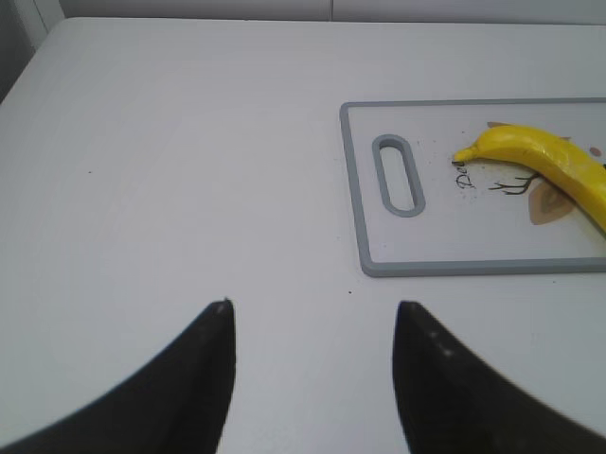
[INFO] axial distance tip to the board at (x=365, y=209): 30.4 cm
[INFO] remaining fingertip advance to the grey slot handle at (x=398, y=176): 34.6 cm
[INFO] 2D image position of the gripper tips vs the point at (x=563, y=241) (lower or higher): lower
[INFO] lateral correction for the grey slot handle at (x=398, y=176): right
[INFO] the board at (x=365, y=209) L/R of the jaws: right
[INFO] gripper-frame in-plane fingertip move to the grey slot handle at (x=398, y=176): 8.8 cm to the right, 5.5 cm down
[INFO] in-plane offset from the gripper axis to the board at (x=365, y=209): 5.1 cm to the right, 7.5 cm down
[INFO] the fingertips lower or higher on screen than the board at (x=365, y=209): lower
